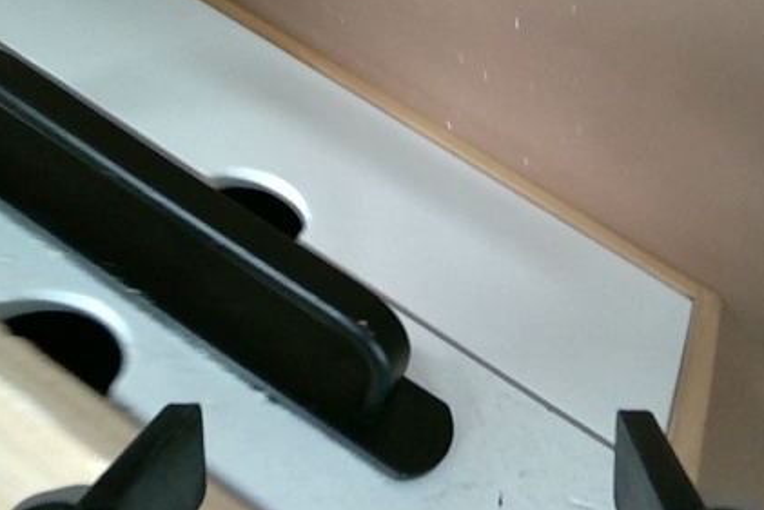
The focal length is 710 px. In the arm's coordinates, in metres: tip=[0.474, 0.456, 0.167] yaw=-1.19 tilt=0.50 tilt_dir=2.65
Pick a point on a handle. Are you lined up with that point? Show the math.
Handle: at (166, 238)
Spot straight below the gripper: (582, 156)
Gap right in the image ≈ -0.089 m
Gap up in the image ≈ 0.019 m (as if seen from straight overhead; perspective puts the point's pixel below the landing spot)
Image right, in the arm's axes = (cos(yaw), sin(yaw)) = (cos(-1.19), sin(-1.19)) = (0.372, -0.928)
Image up, in the arm's axes = (-sin(yaw), cos(yaw)) = (0.928, 0.372)
Move = gap right × image right + gap up × image up = -0.089 × (0.372, -0.928) + 0.019 × (0.928, 0.372) = (-0.015, 0.090) m
Target = tip + move = (0.474, 0.456) + (-0.015, 0.090) = (0.459, 0.546) m
Length of the move = √((-0.015)² + 0.090²) = 0.091 m
Lined up (within 0.02 m)? 0.091 ≥ 0.02, so no
